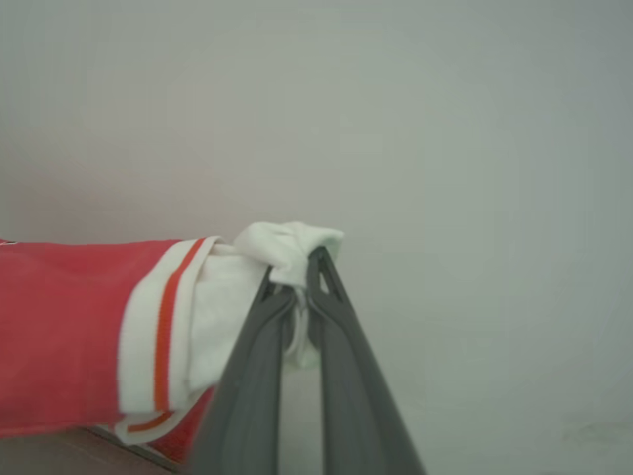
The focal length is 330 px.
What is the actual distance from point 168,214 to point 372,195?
191mm

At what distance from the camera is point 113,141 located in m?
0.27

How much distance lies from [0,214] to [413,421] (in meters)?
0.53

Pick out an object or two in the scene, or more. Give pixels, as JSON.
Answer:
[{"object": "garment", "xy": [22, 336]}]

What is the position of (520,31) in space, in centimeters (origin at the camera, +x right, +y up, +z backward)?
(13.8, 13.9, -21.7)

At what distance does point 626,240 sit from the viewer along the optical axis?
0.896 feet

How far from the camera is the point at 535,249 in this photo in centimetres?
28.3

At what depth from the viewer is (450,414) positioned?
0.38 m

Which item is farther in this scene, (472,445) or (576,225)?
(472,445)

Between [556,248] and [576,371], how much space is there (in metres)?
0.15

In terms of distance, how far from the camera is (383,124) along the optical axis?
9.83 inches

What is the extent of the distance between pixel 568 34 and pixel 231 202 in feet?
0.91

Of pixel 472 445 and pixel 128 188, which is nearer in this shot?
pixel 128 188

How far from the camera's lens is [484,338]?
1.075 feet

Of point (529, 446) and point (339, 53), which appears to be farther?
point (529, 446)

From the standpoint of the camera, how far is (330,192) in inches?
10.89

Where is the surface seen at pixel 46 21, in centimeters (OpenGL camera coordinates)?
(-21.8, 17.5, -23.4)

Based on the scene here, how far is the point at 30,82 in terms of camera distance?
0.839ft
